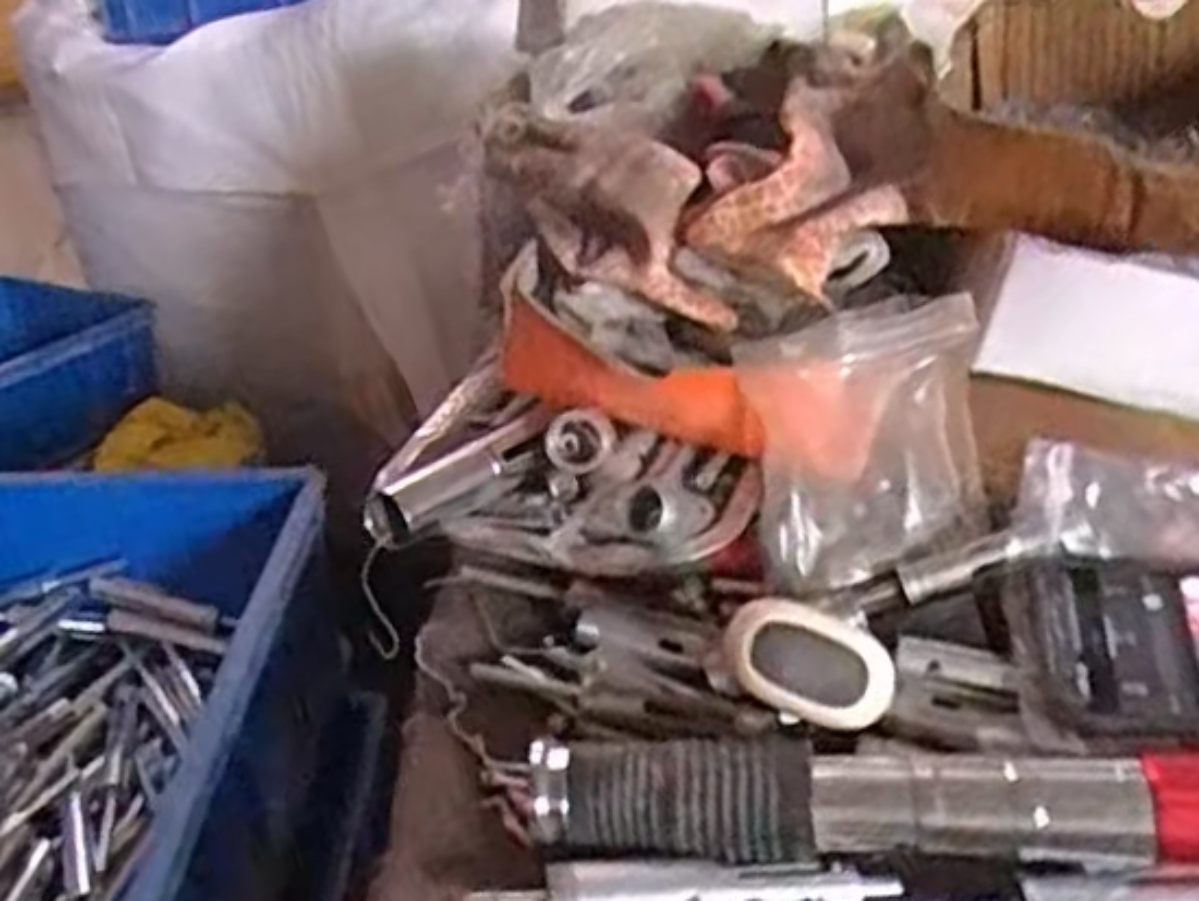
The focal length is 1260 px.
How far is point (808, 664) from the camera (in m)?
0.488
